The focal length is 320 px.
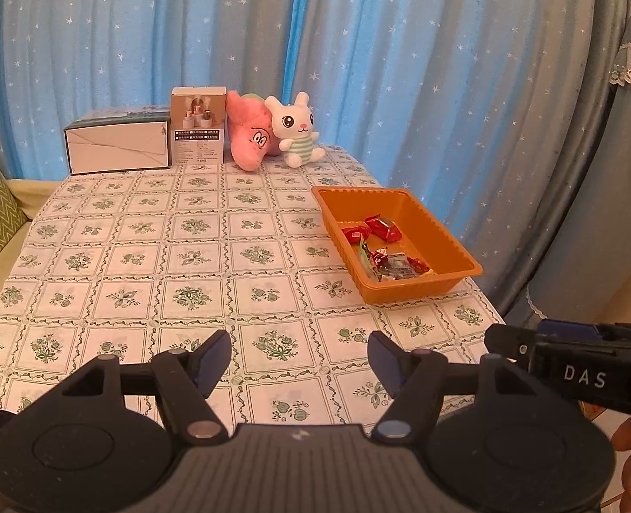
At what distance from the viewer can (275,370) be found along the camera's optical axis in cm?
36.1

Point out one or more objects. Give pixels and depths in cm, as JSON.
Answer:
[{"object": "white box", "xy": [117, 146], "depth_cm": 64.5}, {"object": "smaller carton", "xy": [198, 128], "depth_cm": 71.2}, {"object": "orange plastic tray", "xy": [460, 250], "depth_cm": 50.9}, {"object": "white rabbit plush", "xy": [297, 131], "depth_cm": 76.2}, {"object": "green floral checked cloth", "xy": [178, 261], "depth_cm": 47.9}, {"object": "pink plush", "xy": [252, 135], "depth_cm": 76.3}]

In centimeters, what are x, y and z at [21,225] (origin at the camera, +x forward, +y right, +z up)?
(93.2, -122.4, 13.3)

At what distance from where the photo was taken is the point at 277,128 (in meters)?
0.756

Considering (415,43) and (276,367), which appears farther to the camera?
(415,43)

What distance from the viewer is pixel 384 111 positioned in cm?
101.0

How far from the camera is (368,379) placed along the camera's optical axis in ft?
1.206

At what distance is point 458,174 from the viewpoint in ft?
3.825

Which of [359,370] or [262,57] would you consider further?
[262,57]

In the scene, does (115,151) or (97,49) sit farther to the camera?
(97,49)

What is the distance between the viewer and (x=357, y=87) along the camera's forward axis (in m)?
0.956

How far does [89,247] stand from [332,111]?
0.805 m

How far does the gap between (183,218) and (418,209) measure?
45.1cm

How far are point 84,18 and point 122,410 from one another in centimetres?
129.7

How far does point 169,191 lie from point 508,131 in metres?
1.188

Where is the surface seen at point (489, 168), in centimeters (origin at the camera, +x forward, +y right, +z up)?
(114.1, 70.2, 35.3)

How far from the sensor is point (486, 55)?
2.784 ft

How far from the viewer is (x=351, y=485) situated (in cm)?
4.6
